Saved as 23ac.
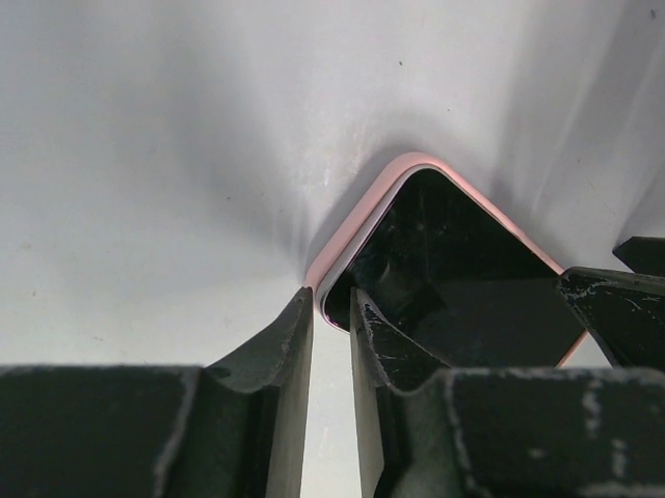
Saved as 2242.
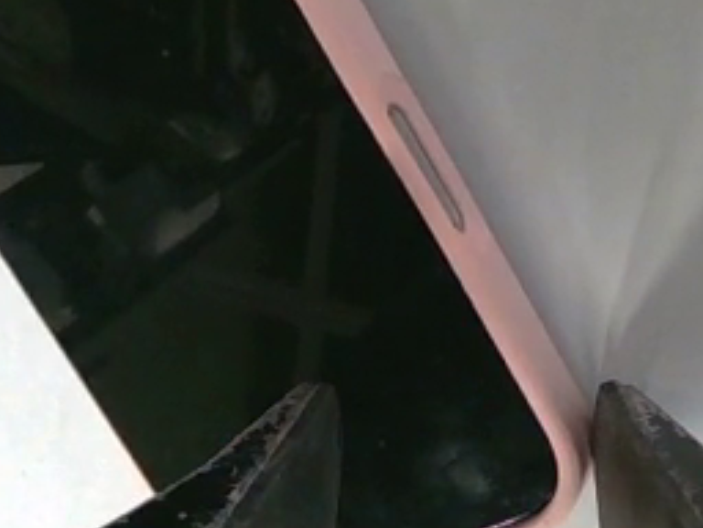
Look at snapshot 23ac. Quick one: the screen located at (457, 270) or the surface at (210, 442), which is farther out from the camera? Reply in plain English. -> The screen located at (457, 270).
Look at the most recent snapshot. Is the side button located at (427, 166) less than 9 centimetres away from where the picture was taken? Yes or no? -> no
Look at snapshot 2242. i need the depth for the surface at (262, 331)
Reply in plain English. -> Depth: 16.9 centimetres.
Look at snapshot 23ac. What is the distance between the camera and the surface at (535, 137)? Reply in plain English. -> Maybe 17.3 centimetres.
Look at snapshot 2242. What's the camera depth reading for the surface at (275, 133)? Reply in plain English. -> Maybe 15.8 centimetres.
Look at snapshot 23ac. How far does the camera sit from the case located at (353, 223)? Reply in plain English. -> 16.0 centimetres.
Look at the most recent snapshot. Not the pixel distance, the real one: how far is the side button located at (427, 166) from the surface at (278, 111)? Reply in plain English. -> Best guess: 2.3 centimetres.
